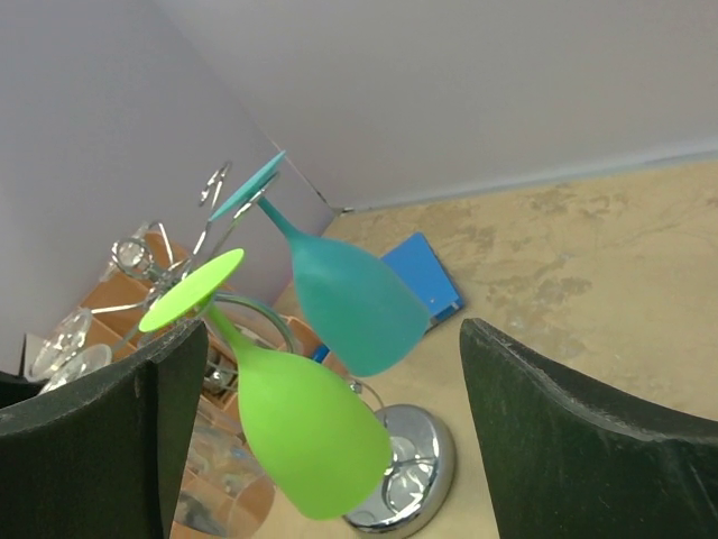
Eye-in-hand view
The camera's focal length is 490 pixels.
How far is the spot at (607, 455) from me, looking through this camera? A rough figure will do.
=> roughly 7cm
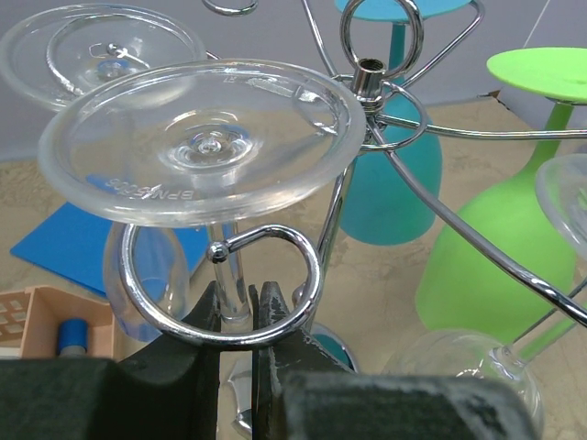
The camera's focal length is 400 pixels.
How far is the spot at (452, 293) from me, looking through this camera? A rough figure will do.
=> roughly 25cm
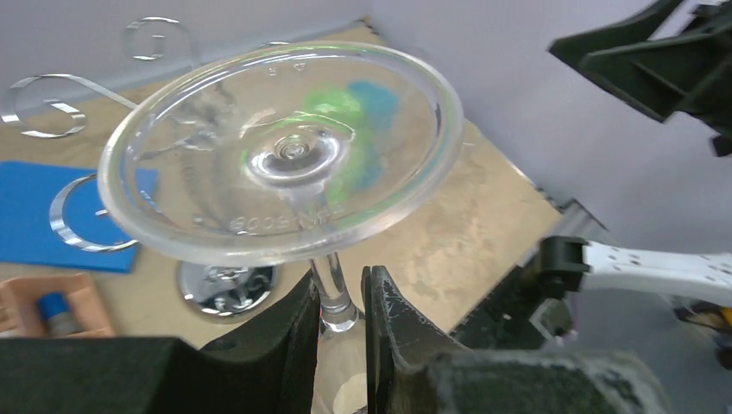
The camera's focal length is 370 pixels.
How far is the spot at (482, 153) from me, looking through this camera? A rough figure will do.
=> roughly 86cm
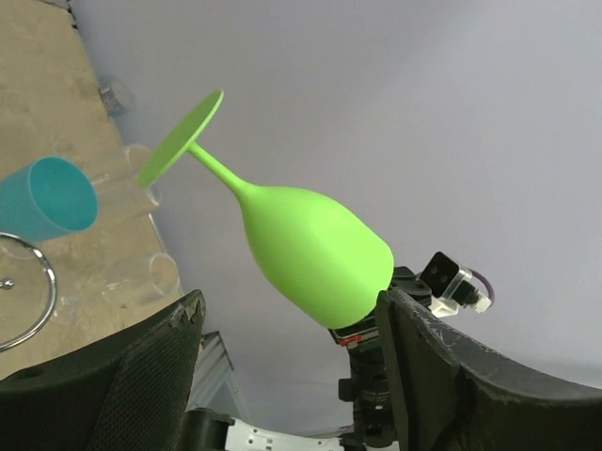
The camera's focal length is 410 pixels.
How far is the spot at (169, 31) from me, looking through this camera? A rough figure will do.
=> roughly 78cm
